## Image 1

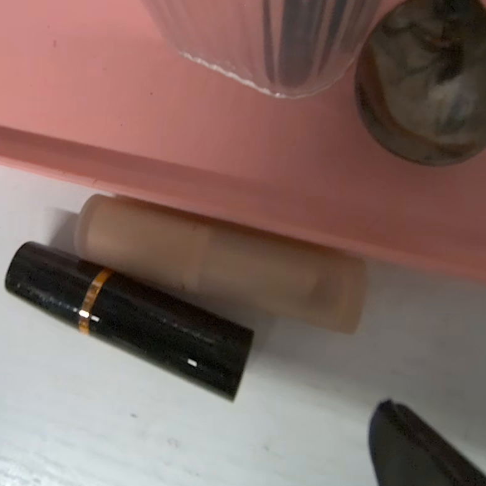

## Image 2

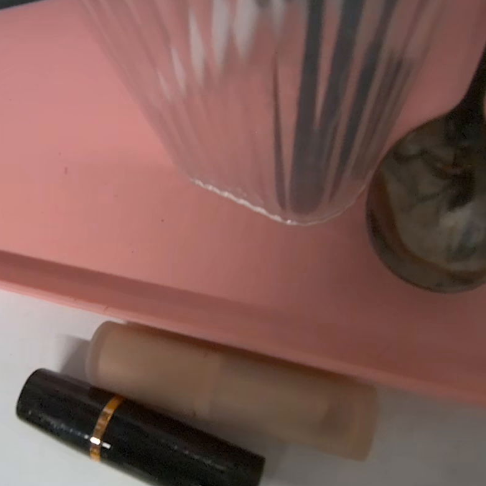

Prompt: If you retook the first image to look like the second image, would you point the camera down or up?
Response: up

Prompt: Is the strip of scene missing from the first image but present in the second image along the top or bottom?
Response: top

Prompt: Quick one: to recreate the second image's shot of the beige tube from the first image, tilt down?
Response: no

